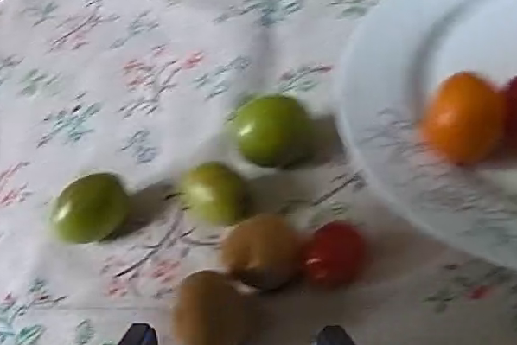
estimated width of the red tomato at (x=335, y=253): 0.8 inches
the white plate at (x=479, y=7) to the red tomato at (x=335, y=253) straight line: 6.0 inches
